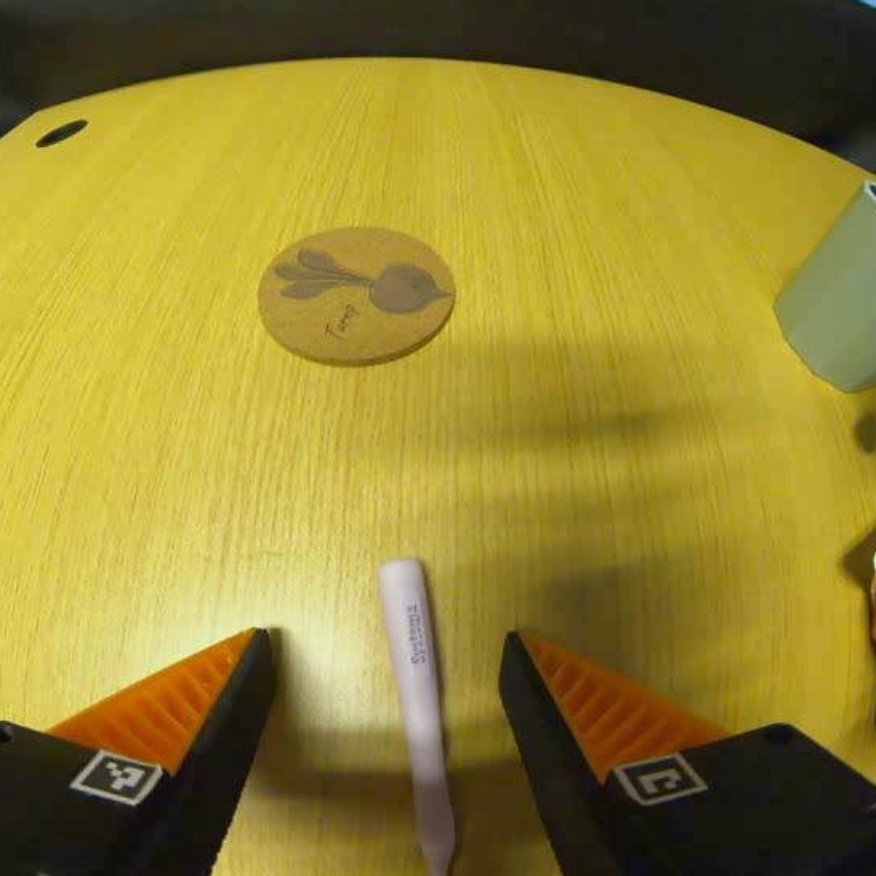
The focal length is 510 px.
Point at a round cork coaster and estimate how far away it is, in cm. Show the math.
Position in the image: (356, 293)
Edges: (258, 297), (455, 297)
Span in pixels = 455 - 258 = 197 px
Actual span ~ 8.6 cm
Distance = focal length * actual span / span in pixels = 510 * 8.6 / 197 = 22.3 cm
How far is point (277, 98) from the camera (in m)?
0.329
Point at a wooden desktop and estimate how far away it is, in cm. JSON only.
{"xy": [34, 466], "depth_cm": 18.0}
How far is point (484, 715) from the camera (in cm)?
14.0
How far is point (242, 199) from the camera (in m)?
0.254
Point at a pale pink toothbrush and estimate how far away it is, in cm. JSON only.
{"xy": [420, 691], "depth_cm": 13.6}
